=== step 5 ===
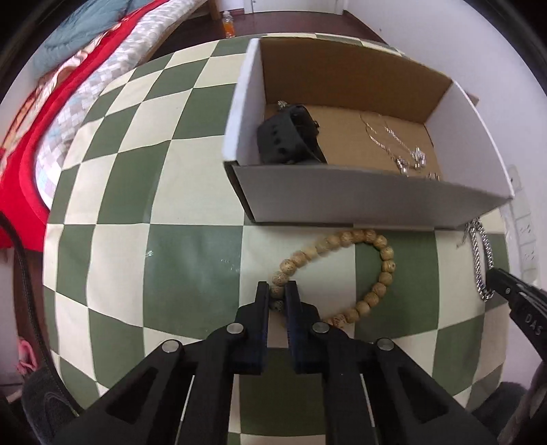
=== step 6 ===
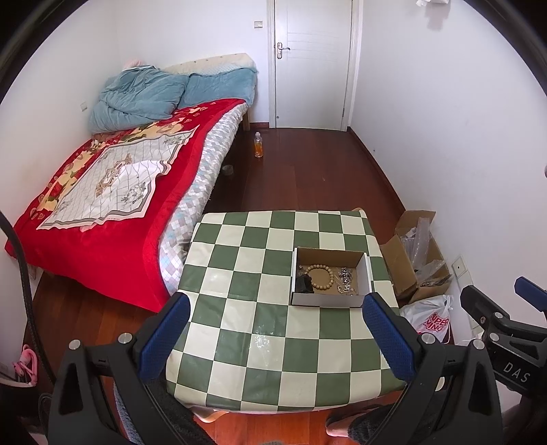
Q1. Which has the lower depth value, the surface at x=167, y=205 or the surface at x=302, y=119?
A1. The closer one is the surface at x=167, y=205.

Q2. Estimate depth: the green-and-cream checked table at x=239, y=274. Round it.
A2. Estimated at 52 cm.

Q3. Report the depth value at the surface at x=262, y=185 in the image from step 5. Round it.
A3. That's 9 cm.

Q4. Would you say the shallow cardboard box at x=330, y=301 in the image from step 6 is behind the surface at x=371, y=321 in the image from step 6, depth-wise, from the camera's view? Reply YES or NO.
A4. YES

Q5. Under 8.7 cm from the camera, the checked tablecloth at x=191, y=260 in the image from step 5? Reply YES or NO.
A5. NO

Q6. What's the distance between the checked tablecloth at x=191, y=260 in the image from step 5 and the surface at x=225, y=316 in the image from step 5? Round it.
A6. Somewhere around 4 cm.

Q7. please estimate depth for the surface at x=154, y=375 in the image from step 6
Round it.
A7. Roughly 6 cm.

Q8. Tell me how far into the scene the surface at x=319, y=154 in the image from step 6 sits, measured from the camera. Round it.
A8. 178 cm, roughly.

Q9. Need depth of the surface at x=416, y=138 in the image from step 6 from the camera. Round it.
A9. The depth is 97 cm.

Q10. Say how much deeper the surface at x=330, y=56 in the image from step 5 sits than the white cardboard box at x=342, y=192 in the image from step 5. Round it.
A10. Just about 2 cm.

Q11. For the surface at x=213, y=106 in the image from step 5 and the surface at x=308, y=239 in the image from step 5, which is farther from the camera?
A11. I'd go with the surface at x=213, y=106 in the image from step 5.

